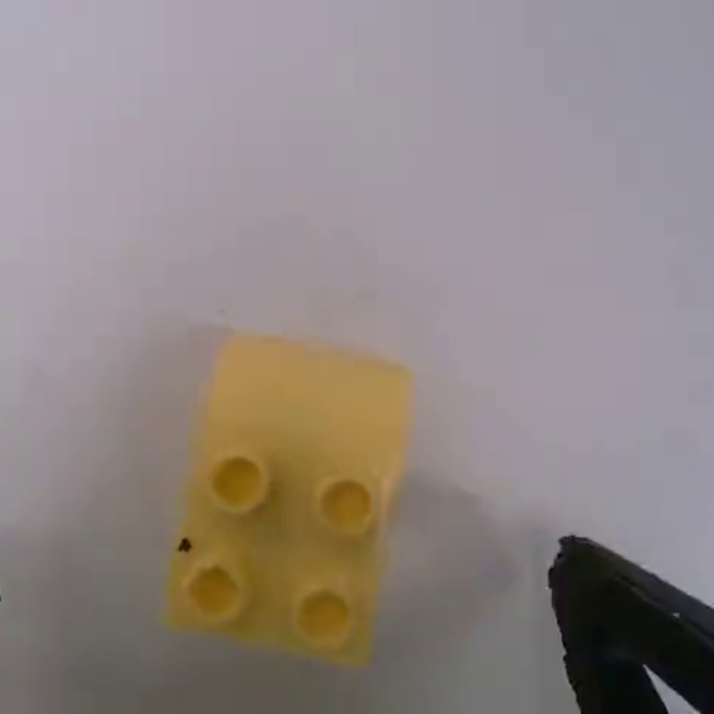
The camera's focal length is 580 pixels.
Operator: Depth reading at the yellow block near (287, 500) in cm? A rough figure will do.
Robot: 9
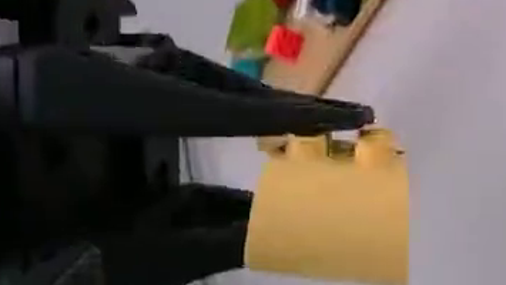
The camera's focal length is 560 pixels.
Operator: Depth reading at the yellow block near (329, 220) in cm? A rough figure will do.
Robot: 11
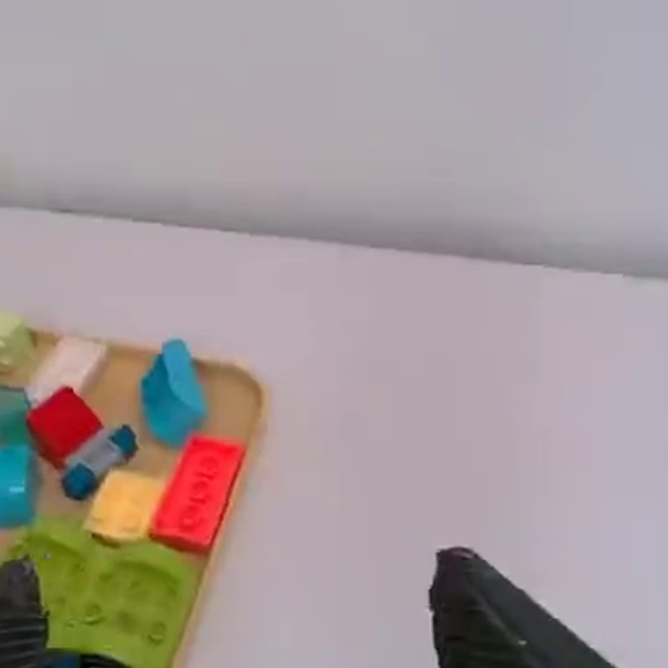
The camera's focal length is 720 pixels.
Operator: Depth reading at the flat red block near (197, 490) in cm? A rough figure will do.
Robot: 38
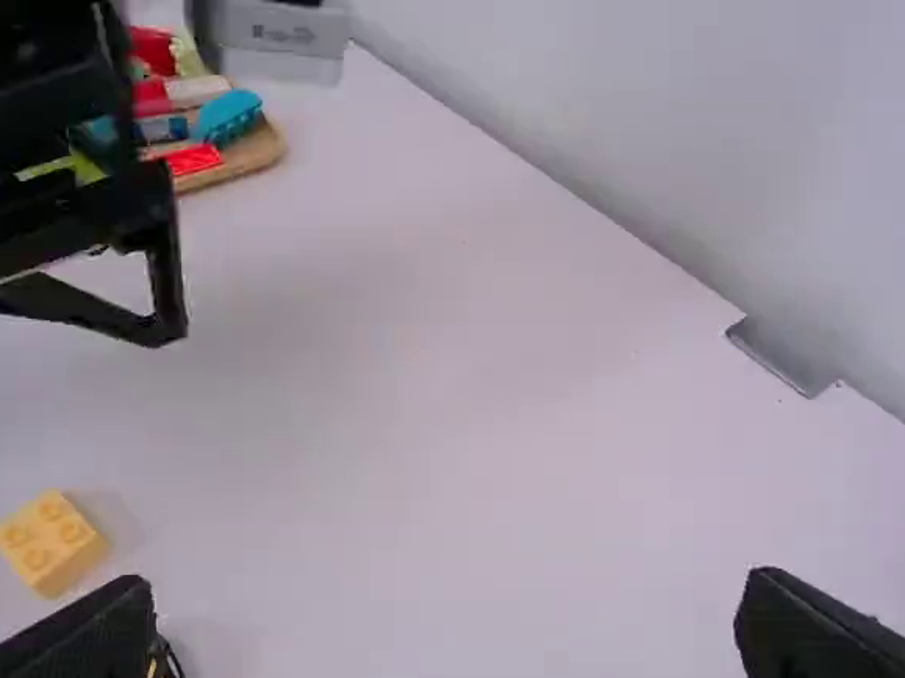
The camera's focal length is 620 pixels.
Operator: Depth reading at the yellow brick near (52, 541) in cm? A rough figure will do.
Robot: 26
